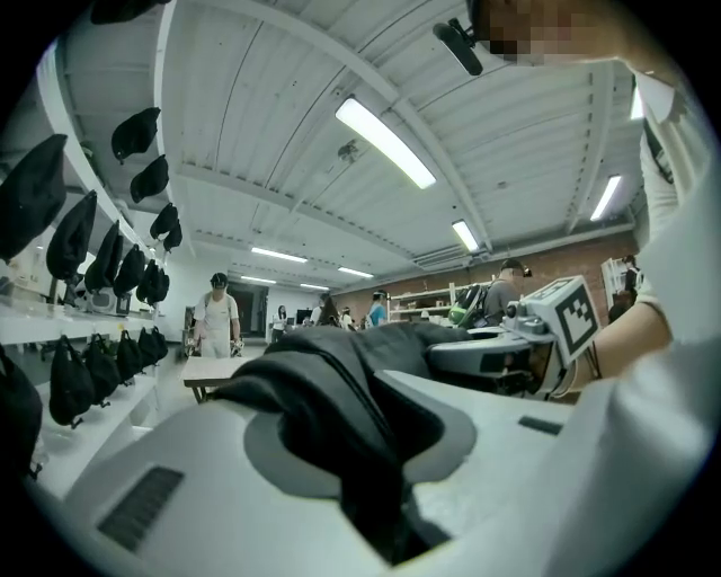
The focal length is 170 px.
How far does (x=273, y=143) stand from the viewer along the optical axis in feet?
4.57

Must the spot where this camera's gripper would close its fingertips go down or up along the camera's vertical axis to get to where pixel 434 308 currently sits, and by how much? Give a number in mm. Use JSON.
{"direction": "down", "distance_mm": 474}

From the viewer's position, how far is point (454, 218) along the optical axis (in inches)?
108.46

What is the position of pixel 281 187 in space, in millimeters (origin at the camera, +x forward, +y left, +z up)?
(2064, 1099, 1405)

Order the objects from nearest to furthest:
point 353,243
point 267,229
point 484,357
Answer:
point 484,357 < point 267,229 < point 353,243

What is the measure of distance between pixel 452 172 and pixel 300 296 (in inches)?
177.64

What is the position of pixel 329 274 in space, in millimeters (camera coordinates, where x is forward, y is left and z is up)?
(4684, 835, 365)

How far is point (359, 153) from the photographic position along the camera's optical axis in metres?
1.63

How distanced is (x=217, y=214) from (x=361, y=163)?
264.9 centimetres

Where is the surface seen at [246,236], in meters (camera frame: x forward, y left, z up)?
(3.248, 2.485, 1.130)

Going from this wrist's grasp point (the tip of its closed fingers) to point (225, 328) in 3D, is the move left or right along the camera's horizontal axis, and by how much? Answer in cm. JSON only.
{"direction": "left", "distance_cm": 156.4}

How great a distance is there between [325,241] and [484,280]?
3929 mm

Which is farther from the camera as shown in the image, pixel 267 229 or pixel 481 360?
pixel 267 229

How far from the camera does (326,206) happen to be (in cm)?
256.3

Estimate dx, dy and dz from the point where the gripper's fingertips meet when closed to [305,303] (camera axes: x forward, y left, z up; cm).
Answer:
(467.9, 156.2, -42.0)

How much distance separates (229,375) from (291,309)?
3.75 metres

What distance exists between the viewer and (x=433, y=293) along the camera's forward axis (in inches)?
161.47

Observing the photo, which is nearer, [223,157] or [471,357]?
[471,357]

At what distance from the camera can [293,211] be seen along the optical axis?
2.23m

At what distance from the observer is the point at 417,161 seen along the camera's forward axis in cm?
133.3

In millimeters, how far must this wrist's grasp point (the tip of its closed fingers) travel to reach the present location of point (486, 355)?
106

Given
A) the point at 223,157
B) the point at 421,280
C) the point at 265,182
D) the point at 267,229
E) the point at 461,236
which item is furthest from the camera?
the point at 421,280

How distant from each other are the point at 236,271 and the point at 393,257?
4335 mm

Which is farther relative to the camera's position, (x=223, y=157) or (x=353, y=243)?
(x=353, y=243)

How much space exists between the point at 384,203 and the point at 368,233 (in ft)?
2.99

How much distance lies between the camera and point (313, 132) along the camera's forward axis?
1330mm

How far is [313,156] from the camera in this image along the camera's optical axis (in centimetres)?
162.7
